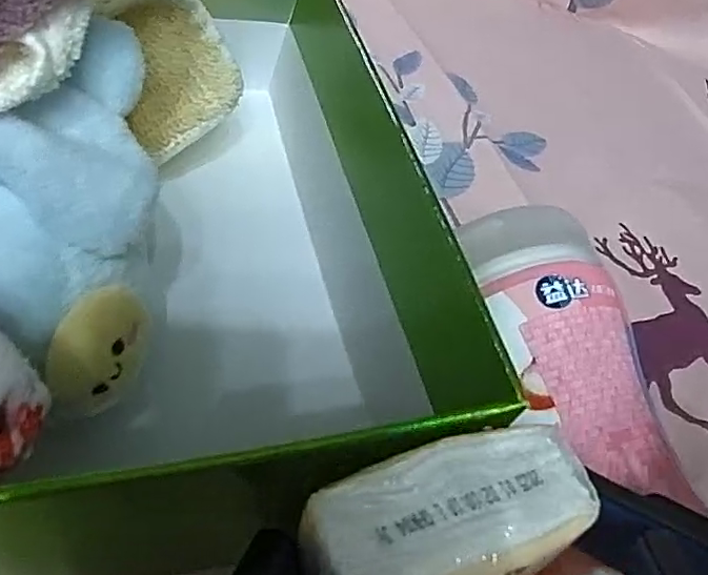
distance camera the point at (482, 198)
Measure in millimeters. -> 267mm
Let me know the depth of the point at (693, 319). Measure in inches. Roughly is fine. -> 10in
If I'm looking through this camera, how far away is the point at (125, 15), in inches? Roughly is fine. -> 7in
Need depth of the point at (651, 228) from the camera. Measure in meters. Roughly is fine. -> 0.30m
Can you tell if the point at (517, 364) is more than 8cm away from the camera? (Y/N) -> Y
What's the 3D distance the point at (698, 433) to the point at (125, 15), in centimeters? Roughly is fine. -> 25cm
